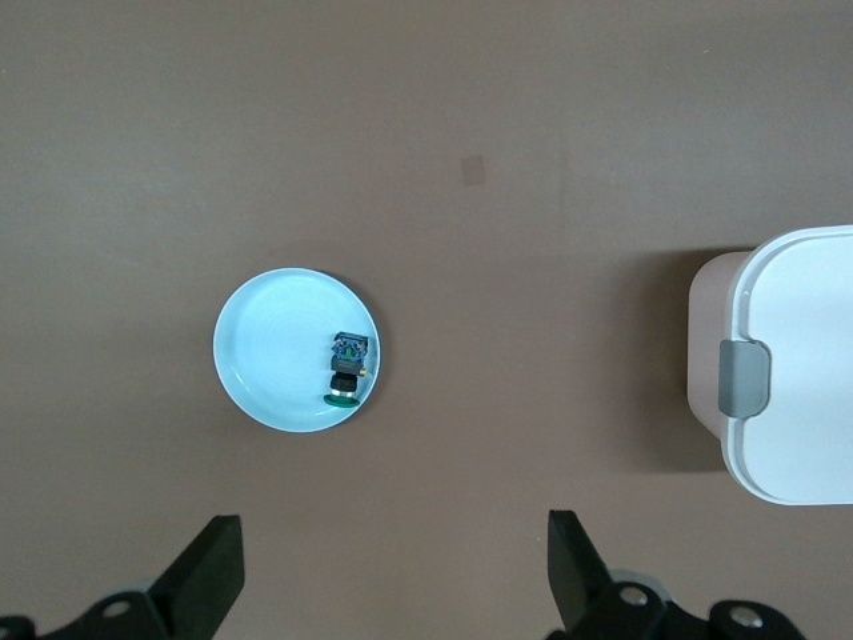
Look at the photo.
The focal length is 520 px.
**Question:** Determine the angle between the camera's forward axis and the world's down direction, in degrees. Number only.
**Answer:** 9

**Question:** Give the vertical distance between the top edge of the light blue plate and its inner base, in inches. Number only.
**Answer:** 0.6

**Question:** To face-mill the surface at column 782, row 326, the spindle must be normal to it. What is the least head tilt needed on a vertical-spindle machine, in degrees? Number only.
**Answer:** 2

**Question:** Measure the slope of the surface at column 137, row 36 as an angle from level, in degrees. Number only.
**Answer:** 0

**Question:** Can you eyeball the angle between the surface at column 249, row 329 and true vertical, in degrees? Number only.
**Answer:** 87

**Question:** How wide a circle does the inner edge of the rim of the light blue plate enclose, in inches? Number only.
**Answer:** 6.8

